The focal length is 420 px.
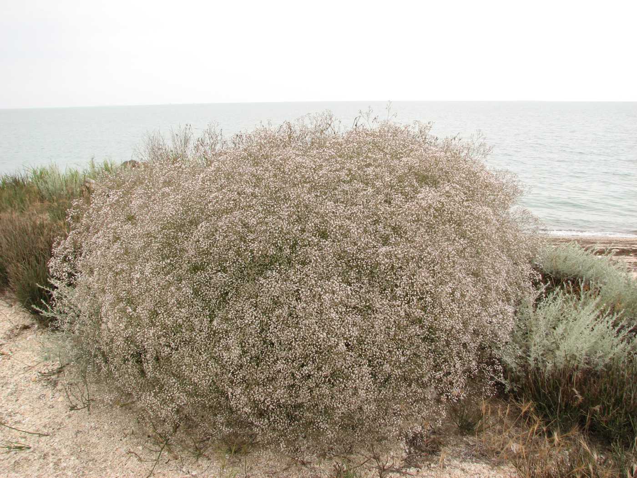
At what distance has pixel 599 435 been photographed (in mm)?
3865

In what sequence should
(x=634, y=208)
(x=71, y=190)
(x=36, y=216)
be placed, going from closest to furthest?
(x=36, y=216) → (x=71, y=190) → (x=634, y=208)

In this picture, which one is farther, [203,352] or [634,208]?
[634,208]

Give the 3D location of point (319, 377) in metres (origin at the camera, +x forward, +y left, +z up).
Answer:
(3.37, -0.01, -1.11)

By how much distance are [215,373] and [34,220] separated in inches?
212

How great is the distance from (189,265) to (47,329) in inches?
121

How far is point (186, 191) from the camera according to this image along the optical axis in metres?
4.32

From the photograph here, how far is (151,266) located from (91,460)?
176cm

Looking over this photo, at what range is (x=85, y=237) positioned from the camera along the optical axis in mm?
5691

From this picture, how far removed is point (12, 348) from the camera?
5.29 meters

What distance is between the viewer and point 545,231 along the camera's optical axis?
7461 millimetres

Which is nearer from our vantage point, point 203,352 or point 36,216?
point 203,352

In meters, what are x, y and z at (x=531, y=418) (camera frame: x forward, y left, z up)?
(4.13, -2.09, -1.76)

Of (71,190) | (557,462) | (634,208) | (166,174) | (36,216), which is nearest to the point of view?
(557,462)

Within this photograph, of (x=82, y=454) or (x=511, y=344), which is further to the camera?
(x=511, y=344)

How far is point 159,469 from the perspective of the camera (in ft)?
11.7

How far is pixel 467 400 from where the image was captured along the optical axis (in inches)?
169

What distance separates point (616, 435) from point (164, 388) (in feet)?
13.2

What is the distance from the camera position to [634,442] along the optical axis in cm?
362

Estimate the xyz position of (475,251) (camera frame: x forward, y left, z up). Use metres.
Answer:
(4.20, -1.57, -0.12)

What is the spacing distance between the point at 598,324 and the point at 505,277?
3.97ft

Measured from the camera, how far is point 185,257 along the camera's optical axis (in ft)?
12.7

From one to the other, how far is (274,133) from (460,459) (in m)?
4.32
